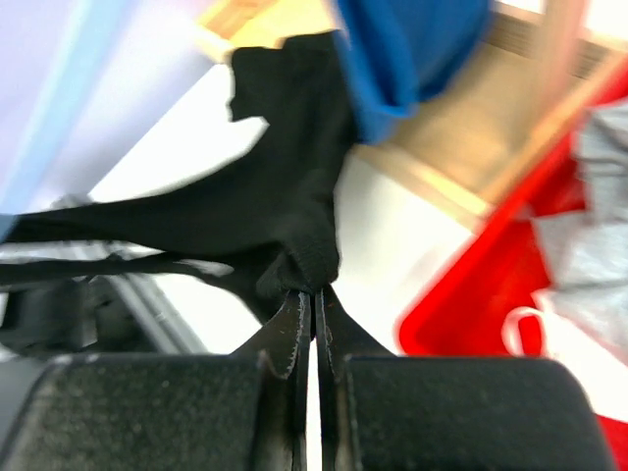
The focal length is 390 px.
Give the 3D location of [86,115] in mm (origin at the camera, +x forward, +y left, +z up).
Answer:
(608, 370, 199)

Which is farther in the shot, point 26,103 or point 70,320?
point 26,103

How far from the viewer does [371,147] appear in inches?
17.16

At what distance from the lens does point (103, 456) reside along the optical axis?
29 millimetres

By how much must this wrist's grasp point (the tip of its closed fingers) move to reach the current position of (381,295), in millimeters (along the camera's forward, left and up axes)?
(259, -69, -40)

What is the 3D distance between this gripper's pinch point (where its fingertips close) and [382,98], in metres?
0.156

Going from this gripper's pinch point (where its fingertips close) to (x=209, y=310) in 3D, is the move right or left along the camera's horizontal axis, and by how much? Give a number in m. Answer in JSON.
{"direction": "left", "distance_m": 0.130}

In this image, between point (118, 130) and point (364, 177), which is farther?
point (118, 130)

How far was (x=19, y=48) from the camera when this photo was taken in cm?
50.6

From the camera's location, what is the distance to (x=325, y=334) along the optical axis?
0.091m

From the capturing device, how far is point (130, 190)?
600 mm

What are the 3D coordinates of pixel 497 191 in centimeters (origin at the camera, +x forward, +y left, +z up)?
(35.8, -16.9, 4.5)

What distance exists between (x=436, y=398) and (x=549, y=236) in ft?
1.295

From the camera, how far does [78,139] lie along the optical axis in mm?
620

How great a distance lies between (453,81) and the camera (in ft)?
1.573

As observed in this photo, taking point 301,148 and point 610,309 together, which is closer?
point 610,309

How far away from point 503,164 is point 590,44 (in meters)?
0.147

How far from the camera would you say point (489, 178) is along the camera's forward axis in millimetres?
415

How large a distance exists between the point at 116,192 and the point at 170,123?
144mm

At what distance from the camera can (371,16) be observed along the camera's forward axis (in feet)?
0.709

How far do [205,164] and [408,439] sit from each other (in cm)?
58.3

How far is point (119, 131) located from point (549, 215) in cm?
65.8

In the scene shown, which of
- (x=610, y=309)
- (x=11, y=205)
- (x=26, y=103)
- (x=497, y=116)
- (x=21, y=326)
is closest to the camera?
(x=610, y=309)

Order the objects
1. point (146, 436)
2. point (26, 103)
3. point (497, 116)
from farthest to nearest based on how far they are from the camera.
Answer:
point (26, 103) > point (497, 116) > point (146, 436)

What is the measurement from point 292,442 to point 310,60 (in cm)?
54.7

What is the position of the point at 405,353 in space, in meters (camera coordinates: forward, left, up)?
(0.304, -0.070, -0.090)

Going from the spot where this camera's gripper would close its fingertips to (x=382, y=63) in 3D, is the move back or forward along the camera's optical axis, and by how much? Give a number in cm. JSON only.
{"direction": "forward", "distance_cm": 8.9}
